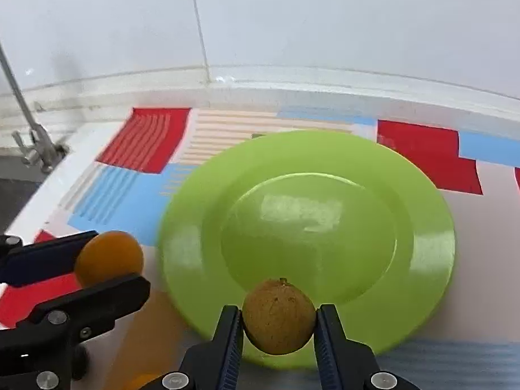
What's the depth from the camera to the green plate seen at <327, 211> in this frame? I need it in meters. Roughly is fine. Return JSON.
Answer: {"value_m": 0.27}
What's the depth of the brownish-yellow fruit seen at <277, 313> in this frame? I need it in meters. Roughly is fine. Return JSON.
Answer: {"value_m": 0.10}
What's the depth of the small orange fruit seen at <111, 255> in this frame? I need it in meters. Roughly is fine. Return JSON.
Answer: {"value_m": 0.15}
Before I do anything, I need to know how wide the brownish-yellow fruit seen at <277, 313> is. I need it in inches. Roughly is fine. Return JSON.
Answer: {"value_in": 1}
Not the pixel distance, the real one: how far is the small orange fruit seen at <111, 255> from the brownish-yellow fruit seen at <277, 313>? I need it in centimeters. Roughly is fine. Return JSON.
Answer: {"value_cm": 10}
